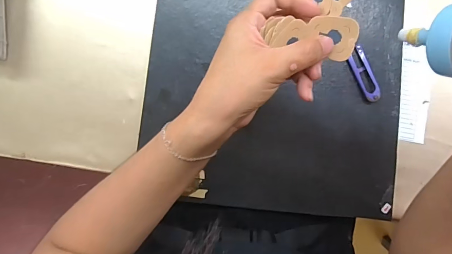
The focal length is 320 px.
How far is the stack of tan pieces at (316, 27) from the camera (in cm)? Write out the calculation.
Opposite edges: (266, 22), (356, 42)
Real span ≈ 7.1 cm
Apparent span = √((356 - 266)² + (42 - 22)²) = 92 px
Depth = focal length × real span / apparent span = 320 × 7.1 / 92 = 24.7 cm
